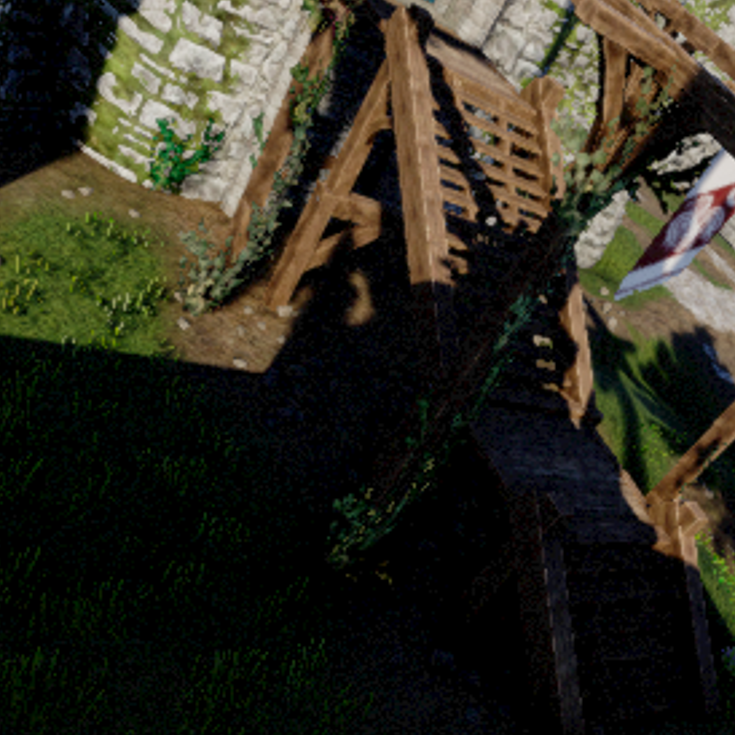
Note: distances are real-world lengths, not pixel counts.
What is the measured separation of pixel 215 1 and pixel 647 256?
10.4 metres

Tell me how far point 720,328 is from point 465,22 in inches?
604

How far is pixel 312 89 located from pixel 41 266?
5.08m

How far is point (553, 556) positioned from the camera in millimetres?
10402

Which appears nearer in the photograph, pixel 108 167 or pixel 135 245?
pixel 135 245

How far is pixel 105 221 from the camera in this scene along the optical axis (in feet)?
54.8

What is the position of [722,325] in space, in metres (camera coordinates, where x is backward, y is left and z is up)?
(-28.56, -12.20, 1.36)

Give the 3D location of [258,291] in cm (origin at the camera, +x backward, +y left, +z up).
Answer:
(-1716, 193, 129)

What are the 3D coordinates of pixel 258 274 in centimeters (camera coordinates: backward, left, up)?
(-1759, 197, 163)

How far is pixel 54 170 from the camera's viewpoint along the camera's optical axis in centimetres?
1724

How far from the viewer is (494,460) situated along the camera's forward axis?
1172 centimetres

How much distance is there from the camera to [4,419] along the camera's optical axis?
37.1 feet

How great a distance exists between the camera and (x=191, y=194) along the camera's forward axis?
1874 cm

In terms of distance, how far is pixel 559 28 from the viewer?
19.2 m

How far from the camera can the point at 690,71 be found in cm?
788

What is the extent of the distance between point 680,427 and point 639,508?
9.30m

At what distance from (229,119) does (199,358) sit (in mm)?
5516

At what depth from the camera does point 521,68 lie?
19.3 metres

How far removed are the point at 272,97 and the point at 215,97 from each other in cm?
103

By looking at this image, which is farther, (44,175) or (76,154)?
(76,154)
